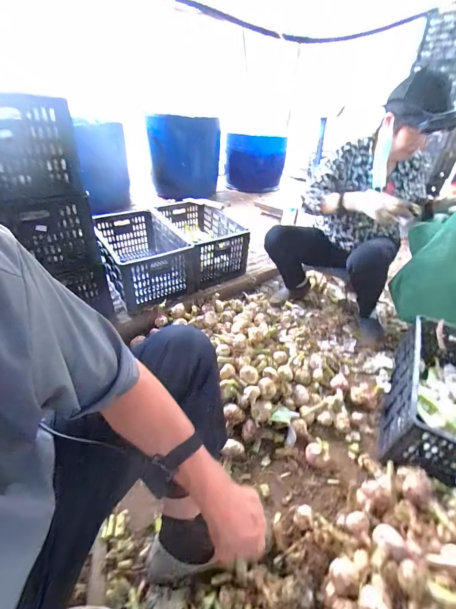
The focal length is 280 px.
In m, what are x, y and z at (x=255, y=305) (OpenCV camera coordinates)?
(0.127, 0.003, 1.265)

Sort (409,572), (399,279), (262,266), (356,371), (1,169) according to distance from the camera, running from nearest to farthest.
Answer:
1. (409,572)
2. (1,169)
3. (356,371)
4. (399,279)
5. (262,266)

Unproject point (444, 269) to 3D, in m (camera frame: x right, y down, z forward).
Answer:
(0.845, -0.137, 1.080)

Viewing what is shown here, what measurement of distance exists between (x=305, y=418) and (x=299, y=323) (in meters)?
0.447

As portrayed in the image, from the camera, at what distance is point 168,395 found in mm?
394

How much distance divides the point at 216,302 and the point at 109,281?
472 millimetres

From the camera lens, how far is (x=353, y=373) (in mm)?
1017

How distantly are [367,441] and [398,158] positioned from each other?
3.182ft

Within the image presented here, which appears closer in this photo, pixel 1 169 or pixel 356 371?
pixel 1 169

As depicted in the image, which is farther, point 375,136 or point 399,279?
point 399,279

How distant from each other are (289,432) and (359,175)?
0.967 metres

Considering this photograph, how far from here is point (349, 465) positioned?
0.765 metres

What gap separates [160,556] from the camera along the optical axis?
54.5 cm

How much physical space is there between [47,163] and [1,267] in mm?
682

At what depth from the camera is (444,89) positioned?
0.766 m

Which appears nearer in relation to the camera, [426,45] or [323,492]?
[323,492]

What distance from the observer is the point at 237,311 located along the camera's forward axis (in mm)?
1167

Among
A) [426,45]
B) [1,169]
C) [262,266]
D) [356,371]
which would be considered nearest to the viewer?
[1,169]

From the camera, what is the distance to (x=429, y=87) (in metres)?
0.783

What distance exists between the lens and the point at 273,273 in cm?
144.1

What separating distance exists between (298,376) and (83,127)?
5.967 ft

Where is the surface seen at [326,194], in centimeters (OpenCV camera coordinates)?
(36.8, -41.2, 103.2)

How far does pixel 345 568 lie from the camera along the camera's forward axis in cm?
52.8
